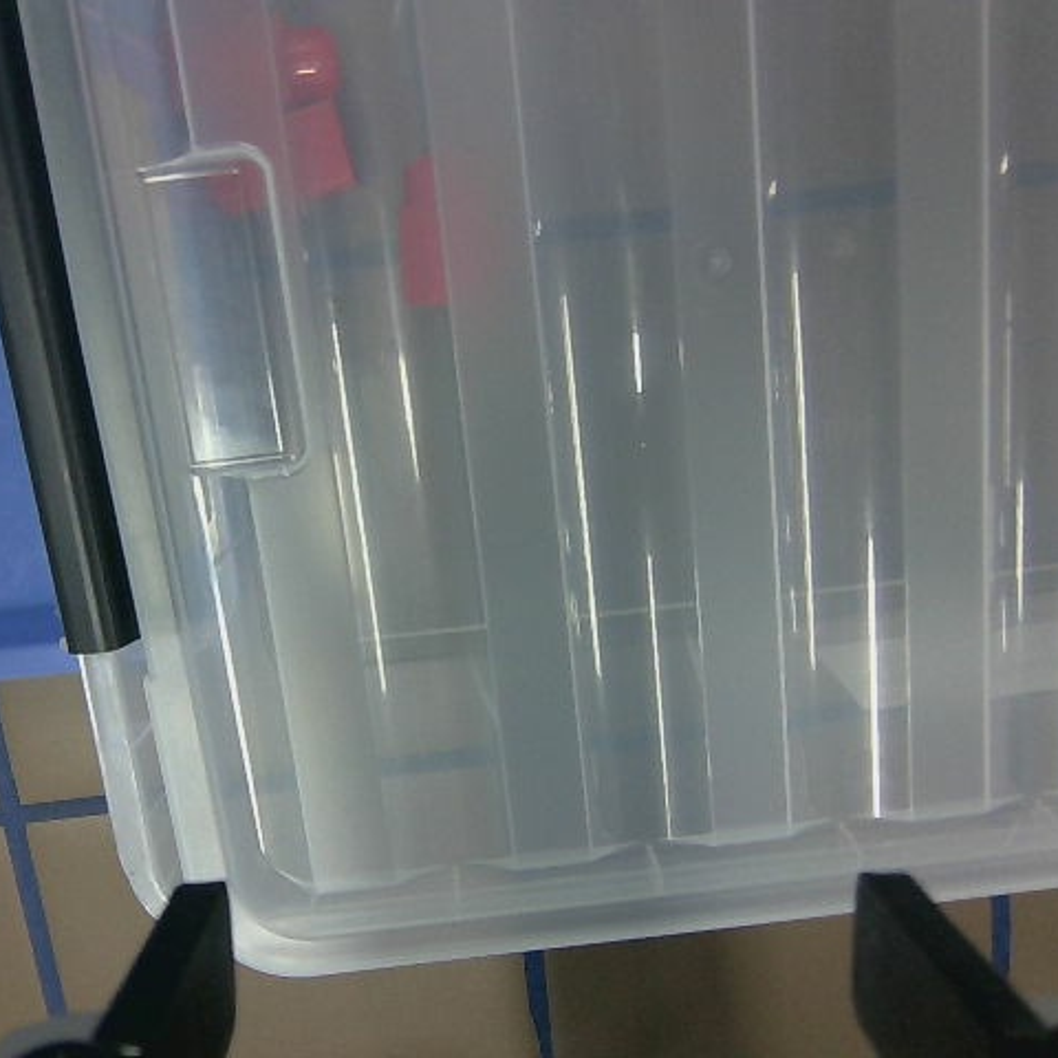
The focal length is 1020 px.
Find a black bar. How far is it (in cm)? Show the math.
Location: (82, 585)
Endpoints: (1, 330), (74, 315)
Apparent size = sqrt((74 - 1)^2 + (330 - 315)^2) = 75 px
True size: about 1.9 cm
Depth = focal length * true size / apparent size = 1020 * 1.9 / 75 = 25.8 cm
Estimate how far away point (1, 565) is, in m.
0.452
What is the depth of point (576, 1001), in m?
0.517
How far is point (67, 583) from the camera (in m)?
0.275
